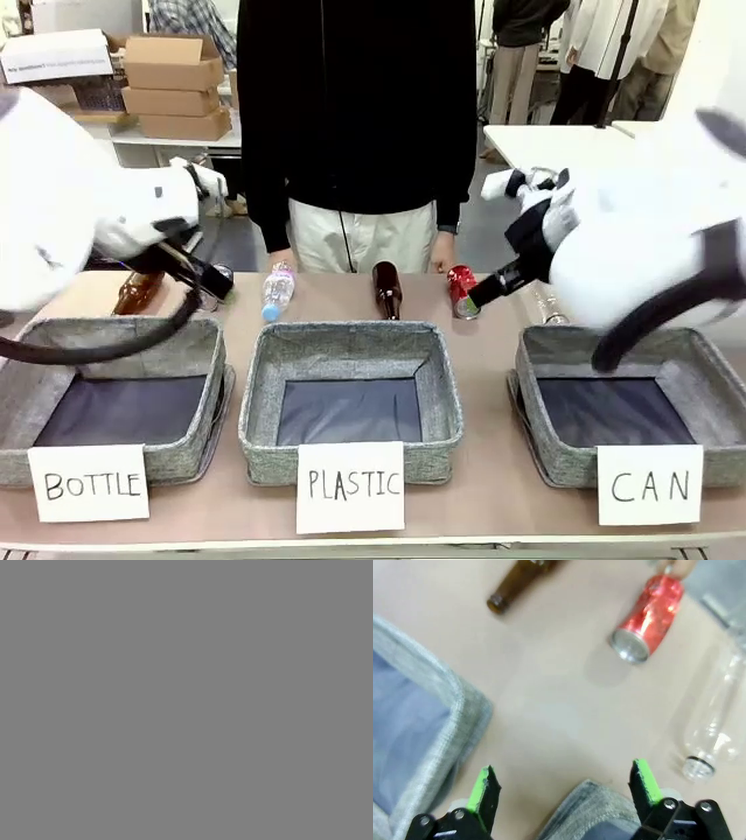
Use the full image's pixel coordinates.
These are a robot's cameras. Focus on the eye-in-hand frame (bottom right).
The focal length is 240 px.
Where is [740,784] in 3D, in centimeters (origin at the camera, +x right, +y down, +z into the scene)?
(29.1, 13.0, 29.6)

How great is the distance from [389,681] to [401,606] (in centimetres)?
10.7

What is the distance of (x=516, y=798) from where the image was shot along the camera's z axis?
25.2cm

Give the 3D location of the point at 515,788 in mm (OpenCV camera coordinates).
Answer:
(-48, 98, 254)

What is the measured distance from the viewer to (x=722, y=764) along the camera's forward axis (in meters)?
0.296

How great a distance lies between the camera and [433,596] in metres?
0.276

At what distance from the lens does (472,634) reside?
0.902 feet

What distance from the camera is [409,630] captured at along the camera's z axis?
0.870 feet

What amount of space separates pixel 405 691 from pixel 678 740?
0.346 metres

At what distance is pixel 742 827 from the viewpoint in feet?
0.935

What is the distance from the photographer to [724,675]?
321 mm

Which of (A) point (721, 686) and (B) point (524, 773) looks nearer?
(B) point (524, 773)

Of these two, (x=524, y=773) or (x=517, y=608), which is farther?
(x=517, y=608)

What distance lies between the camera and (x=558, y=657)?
28.5cm

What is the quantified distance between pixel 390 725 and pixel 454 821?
22.2cm

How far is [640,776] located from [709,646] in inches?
12.03
